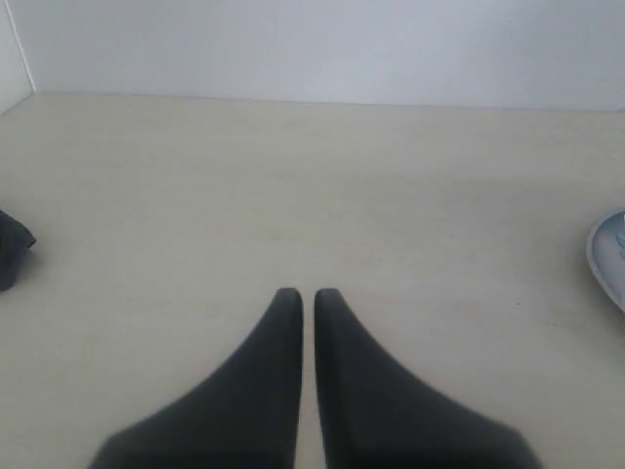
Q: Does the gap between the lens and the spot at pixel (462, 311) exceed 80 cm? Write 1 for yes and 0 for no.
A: 0
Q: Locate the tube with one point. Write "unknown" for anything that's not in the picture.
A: unknown
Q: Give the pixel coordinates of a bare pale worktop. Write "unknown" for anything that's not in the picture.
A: (294, 176)
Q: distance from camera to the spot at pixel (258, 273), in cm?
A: 38.3
